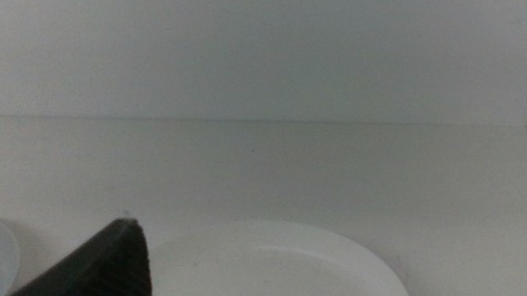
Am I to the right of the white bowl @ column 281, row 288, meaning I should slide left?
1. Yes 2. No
1. Yes

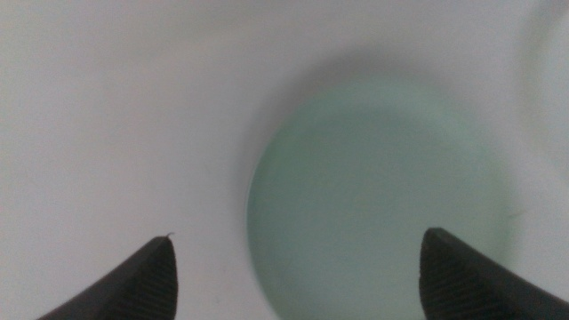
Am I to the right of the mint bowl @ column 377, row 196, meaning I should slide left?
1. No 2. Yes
1. No

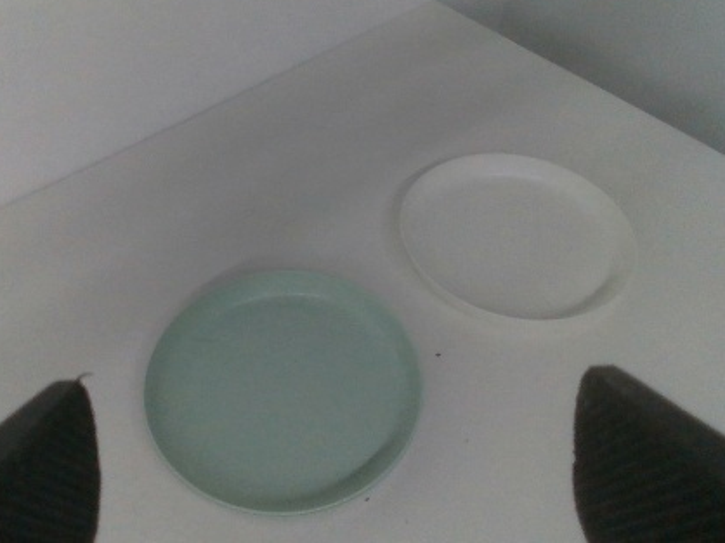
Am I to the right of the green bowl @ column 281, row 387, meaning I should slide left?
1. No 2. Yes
2. Yes

